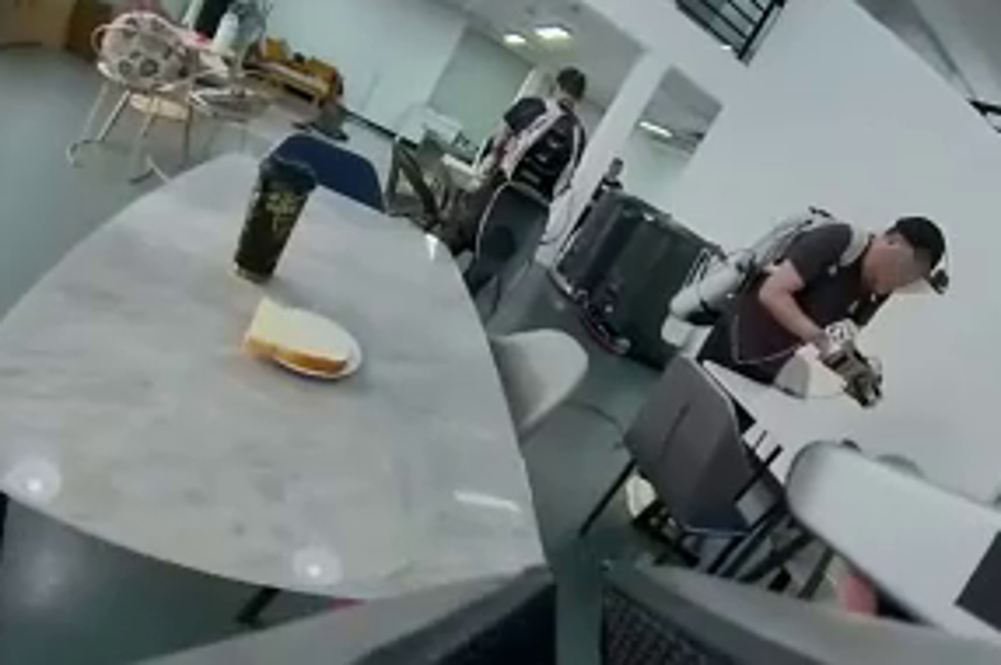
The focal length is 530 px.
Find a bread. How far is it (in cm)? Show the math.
Pixel: (288, 334)
Endpoints: (248, 324), (361, 362)
Apparent span = sqrt((361 - 248)**2 + (362 - 324)**2) = 119 px
Real span ~ 15.9 cm
Distance from the camera = focal length * real span / apparent span = 530 * 15.9 / 119 = 70.8 cm
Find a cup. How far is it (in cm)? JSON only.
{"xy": [274, 225], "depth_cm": 71.5}
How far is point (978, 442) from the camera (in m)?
2.185
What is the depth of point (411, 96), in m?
6.494
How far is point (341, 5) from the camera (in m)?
5.820
